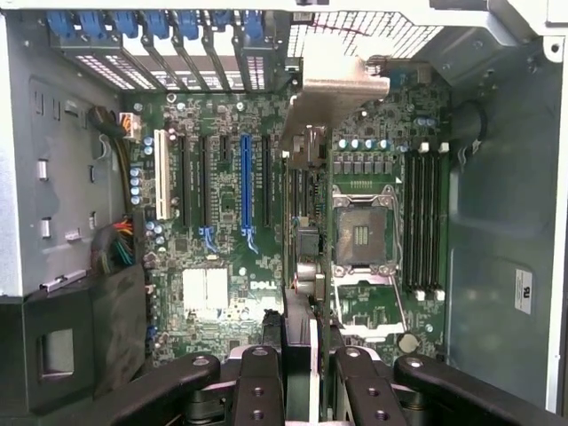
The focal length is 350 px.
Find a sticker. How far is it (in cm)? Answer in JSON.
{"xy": [524, 280], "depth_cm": 24.8}
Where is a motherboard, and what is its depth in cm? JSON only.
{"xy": [243, 225], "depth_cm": 34.5}
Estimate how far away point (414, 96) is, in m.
0.35
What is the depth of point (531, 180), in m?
0.24
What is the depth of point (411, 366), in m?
0.10
